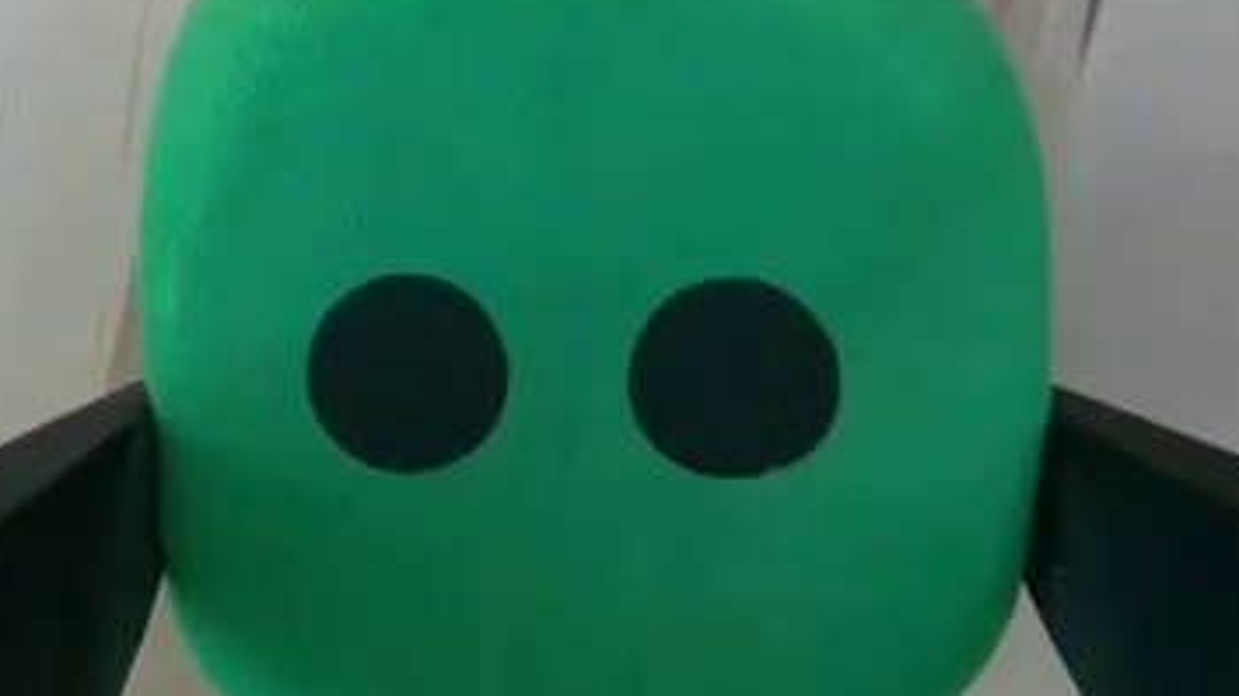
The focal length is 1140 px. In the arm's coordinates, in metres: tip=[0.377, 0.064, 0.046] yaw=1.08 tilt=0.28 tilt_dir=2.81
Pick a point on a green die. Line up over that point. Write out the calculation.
Green die: at (593, 253)
Where the gripper would land: (594, 420)
Gap right in the image ≈ -0.001 m
Gap up in the image ≈ 0.017 m
Image right, in the arm's axes = (cos(yaw), sin(yaw)) = (cos(1.08), sin(1.08)) = (0.471, 0.882)
Image up, in the arm's axes = (-sin(yaw), cos(yaw)) = (-0.882, 0.471)
Move = gap right × image right + gap up × image up = -0.001 × (0.471, 0.882) + 0.017 × (-0.882, 0.471) = (-0.015, 0.007) m
Goal = tip + move = (0.377, 0.064) + (-0.015, 0.007) = (0.362, 0.071) m
Distance to move = √((-0.015)² + 0.007²) = 0.017 m
Lined up before the move (within 0.02 m)? 0.017 < 0.02, so yes
